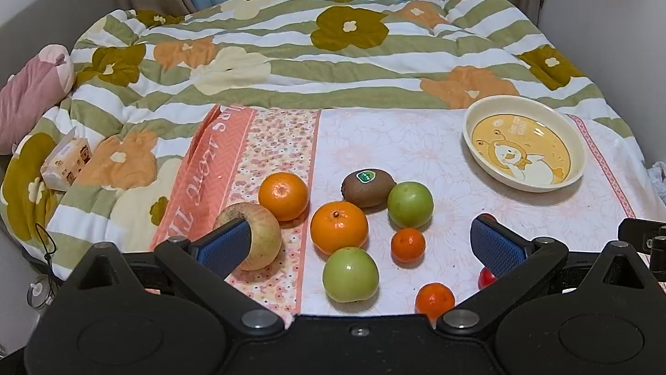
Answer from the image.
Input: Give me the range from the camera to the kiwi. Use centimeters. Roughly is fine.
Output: 39 cm
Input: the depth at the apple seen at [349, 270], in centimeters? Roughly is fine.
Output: 30 cm
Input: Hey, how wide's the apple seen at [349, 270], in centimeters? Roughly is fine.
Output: 5 cm
